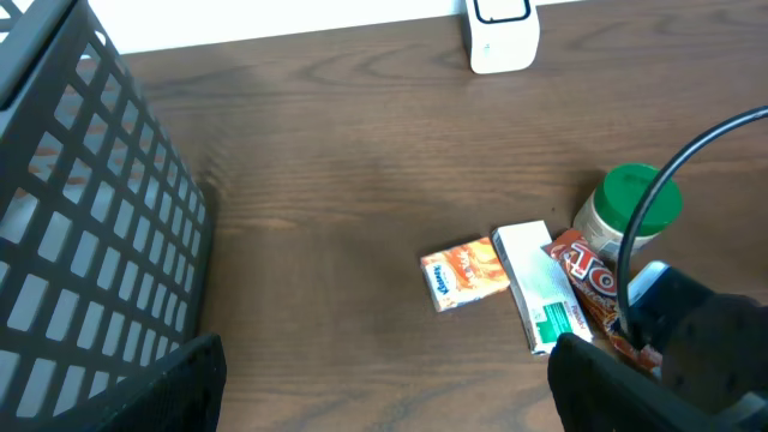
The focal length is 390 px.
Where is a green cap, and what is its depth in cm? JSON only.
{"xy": [622, 187], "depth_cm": 34.9}
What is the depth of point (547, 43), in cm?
56.5
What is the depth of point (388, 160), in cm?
48.1
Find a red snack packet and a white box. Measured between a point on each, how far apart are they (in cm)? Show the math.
Red snack packet: pixel (593, 281), depth: about 35.8 cm
White box: pixel (543, 292), depth: about 36.7 cm
Difference across the image: about 4.5 cm
Depth difference = 36.7 - 35.8 = 0.9 cm
Total distance = sqrt(difference across the image^2 + depth difference^2) = sqrt(4.5^2 + 0.9^2) = 4.6 cm
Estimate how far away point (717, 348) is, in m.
0.18
